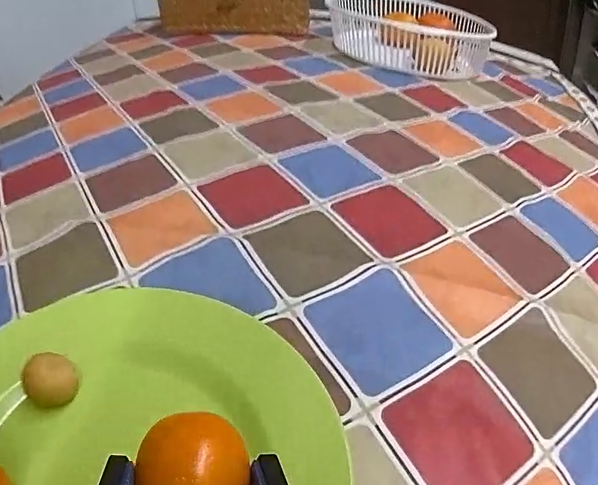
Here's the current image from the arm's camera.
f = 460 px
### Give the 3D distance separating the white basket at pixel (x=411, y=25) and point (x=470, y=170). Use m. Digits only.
0.251

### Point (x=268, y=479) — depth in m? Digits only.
0.099

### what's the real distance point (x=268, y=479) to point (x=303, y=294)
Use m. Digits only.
0.181

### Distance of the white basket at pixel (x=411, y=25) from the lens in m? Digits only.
0.545

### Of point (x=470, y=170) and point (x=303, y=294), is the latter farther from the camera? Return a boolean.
False

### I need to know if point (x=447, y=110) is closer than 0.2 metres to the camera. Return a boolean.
False

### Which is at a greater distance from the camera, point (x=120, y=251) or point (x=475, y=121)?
point (x=475, y=121)

